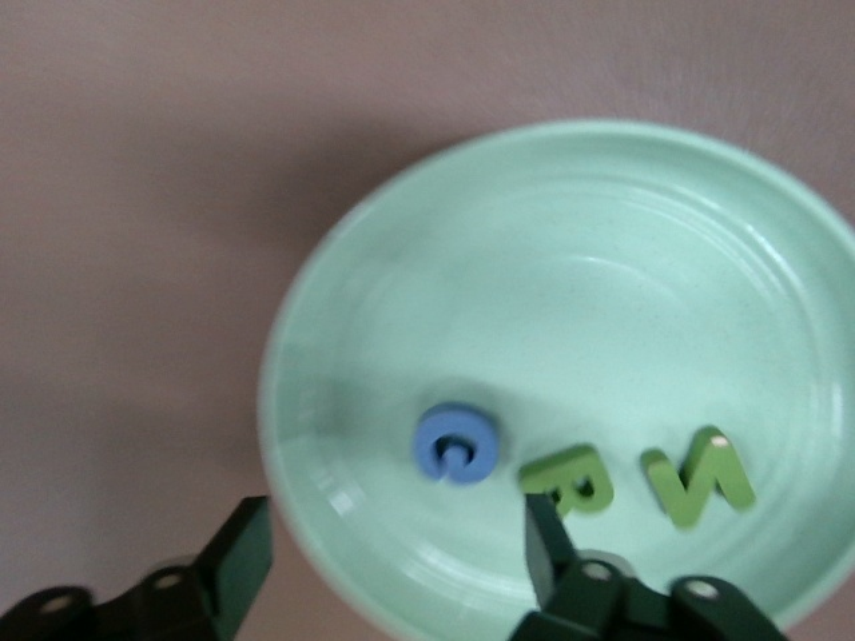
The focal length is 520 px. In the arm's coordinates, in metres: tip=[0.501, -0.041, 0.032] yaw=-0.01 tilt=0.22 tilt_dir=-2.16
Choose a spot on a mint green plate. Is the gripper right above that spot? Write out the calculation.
Mint green plate: pixel (619, 286)
Going straight down, the gripper lands at: (410, 459)
Gap right in the picture ~ 0.068 m
Gap up in the picture ~ 0.067 m
Picture right, in the arm's axes = (cos(yaw), sin(yaw)) = (cos(-0.01), sin(-0.01)) = (1.000, -0.010)
Picture up, in the arm's axes = (-sin(yaw), cos(yaw)) = (0.010, 1.000)
Move = gap right * picture right + gap up * picture up = 0.068 * (1.000, -0.010) + 0.067 * (0.010, 1.000) = (0.069, 0.066) m
Target = tip + move = (0.501, -0.041) + (0.069, 0.066) = (0.570, 0.025) m
Length of the move = sqrt(0.069**2 + 0.066**2) = 0.095 m
Lined up (within 0.02 m)? 0.095 >= 0.02, so no
